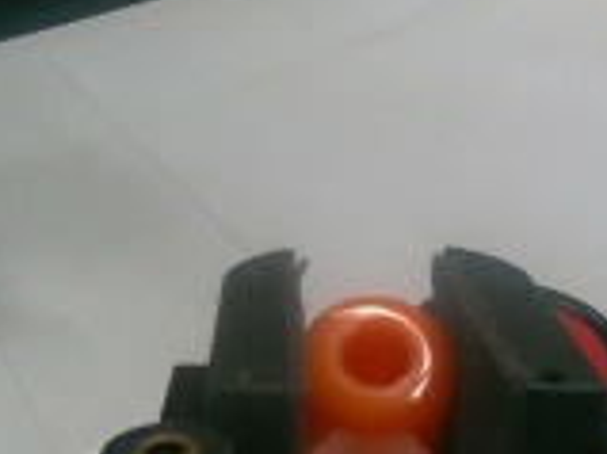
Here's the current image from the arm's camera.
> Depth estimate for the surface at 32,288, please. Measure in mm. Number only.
298
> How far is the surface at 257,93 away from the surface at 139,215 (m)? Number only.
0.113
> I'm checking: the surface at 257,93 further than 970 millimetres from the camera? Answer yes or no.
No
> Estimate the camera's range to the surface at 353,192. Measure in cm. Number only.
33.0
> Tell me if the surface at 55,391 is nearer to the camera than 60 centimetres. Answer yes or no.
Yes
